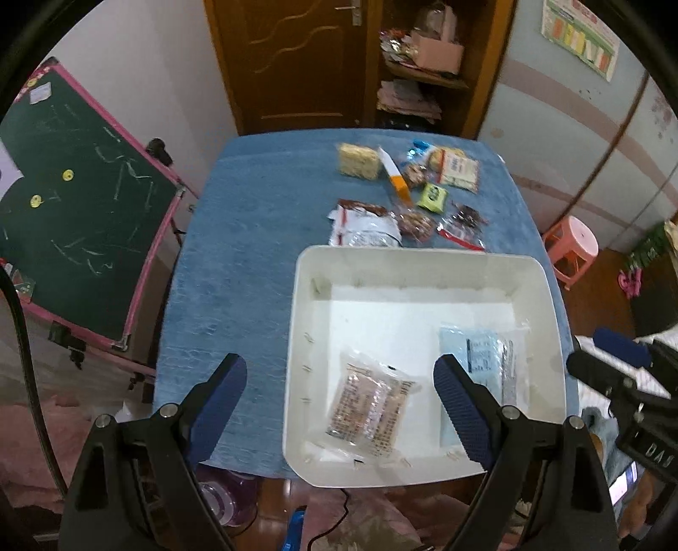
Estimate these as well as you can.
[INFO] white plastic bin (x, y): (296,339)
